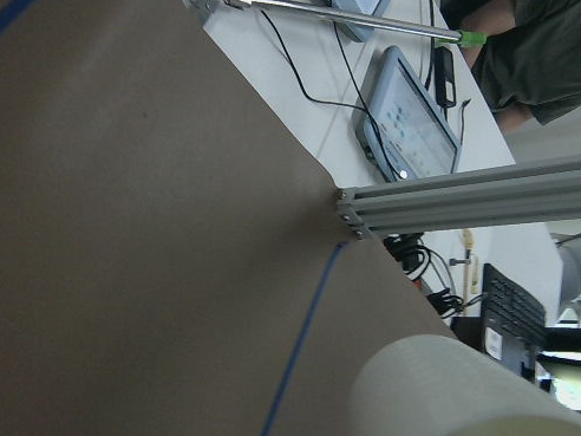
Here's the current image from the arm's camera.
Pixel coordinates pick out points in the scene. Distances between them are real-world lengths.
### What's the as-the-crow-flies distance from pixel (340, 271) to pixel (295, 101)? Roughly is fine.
267 mm

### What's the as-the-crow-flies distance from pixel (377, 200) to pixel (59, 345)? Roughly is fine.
349 mm

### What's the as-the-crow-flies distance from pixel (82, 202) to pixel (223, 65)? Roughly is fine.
200 mm

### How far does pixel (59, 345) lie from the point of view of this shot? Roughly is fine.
387 mm

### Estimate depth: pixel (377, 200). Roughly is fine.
601 mm

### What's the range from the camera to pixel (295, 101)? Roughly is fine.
772 mm

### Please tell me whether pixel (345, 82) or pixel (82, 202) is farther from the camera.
pixel (345, 82)

